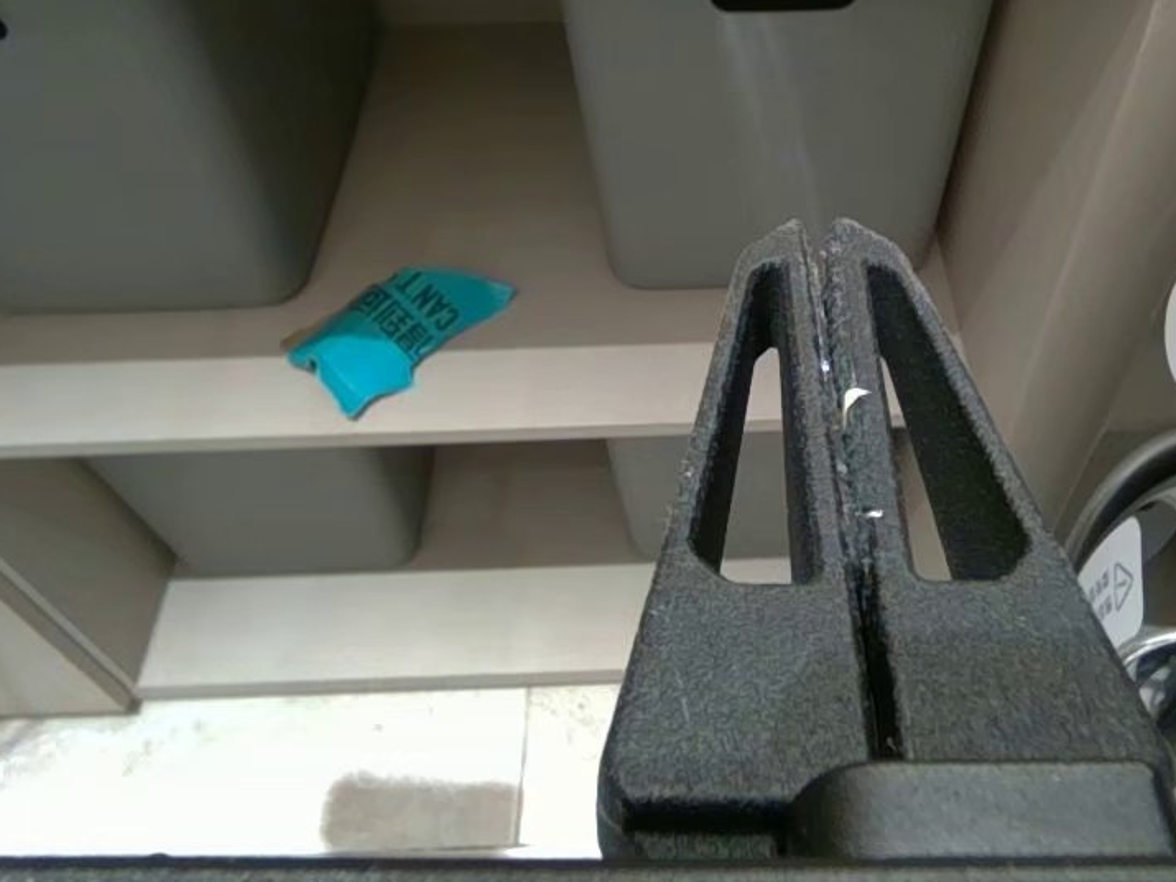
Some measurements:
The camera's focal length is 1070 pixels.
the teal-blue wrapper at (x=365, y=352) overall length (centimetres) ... 12.3
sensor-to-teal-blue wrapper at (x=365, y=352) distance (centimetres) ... 70.8
